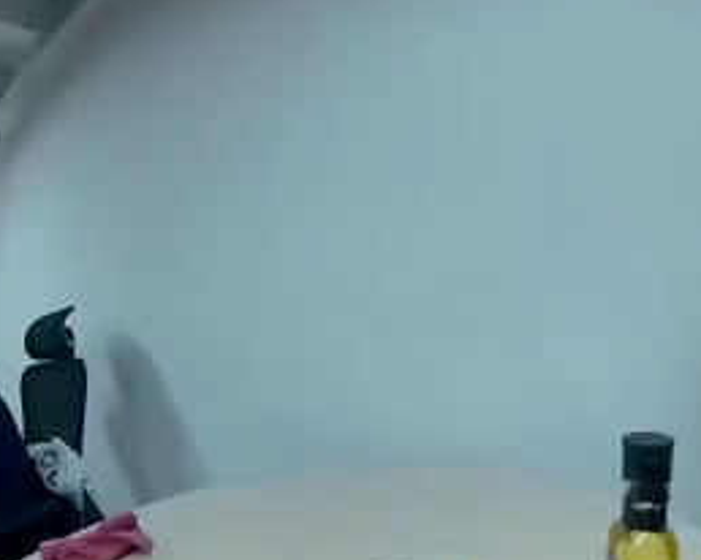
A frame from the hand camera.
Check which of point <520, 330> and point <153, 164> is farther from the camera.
Point <153, 164>.
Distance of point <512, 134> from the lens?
76.9 centimetres.
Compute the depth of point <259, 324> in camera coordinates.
113.1 centimetres.
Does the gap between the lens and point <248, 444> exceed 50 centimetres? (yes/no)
Yes.
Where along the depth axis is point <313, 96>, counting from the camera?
104.8 centimetres.
